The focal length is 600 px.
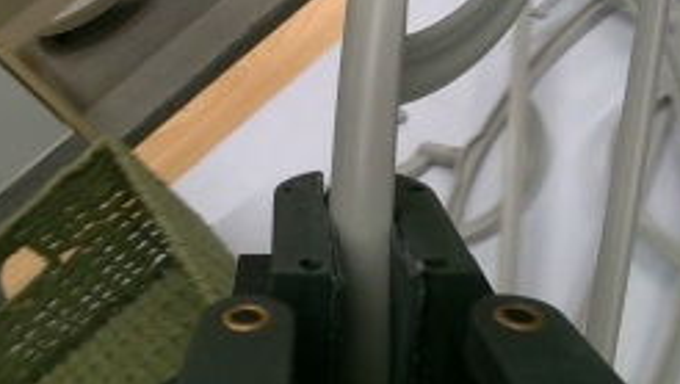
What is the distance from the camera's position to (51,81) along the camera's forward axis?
1.560 meters

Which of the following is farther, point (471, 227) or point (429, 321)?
point (471, 227)

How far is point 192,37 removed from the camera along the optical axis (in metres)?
1.627

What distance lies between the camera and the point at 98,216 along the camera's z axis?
375 millimetres

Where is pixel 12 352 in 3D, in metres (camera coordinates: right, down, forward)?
(-0.221, 0.108, 0.386)

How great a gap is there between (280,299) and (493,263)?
11.72 inches

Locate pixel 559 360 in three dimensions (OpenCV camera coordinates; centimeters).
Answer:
(2.3, 1.8, 6.6)

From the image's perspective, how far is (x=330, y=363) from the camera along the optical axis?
0.263 feet

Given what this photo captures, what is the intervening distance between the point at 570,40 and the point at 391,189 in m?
0.381

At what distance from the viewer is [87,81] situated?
168.9cm

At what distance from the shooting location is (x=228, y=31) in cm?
158.4

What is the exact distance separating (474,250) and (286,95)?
210mm

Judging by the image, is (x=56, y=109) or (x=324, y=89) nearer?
(x=324, y=89)

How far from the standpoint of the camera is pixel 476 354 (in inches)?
2.80

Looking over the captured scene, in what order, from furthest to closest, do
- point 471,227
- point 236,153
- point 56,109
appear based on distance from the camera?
point 56,109
point 236,153
point 471,227

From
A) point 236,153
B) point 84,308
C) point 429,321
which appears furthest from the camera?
point 236,153

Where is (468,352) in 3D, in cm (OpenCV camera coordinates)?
(1.5, 1.9, 7.4)

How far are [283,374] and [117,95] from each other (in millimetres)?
1672

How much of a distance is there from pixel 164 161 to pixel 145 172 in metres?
0.185

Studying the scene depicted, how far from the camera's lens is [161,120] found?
4.755 feet

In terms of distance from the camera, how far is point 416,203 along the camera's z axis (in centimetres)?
9.9

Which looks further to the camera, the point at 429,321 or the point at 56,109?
the point at 56,109

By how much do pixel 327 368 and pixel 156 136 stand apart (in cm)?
50.5
